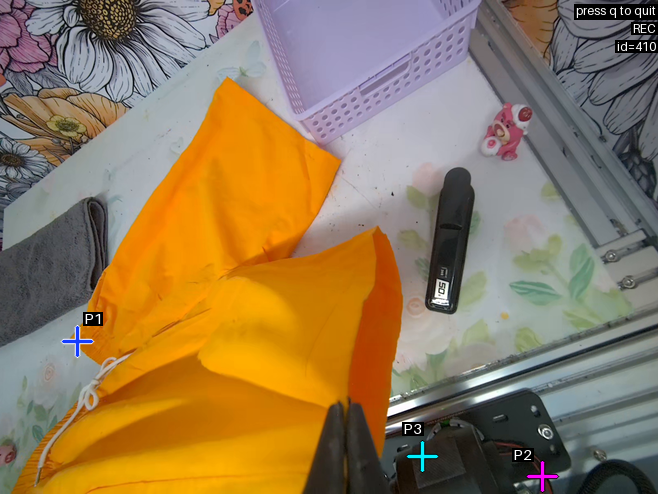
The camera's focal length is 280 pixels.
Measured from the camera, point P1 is 51.4 centimeters away.
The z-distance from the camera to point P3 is 18.9 centimeters.
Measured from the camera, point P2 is 25.0 centimeters away.
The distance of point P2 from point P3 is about 17.2 centimeters.
